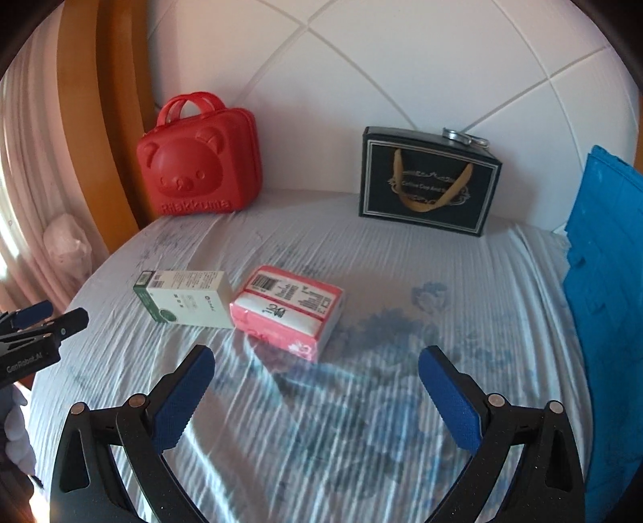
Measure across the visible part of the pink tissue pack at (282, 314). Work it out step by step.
Physical size ~ 8.7 cm
Endpoints: (270, 344), (299, 275)
Size in the image = sqrt((299 - 270)**2 + (344 - 275)**2) = 75 px
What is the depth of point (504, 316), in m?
0.296
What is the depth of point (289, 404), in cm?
23.3
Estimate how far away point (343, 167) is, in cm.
55.5
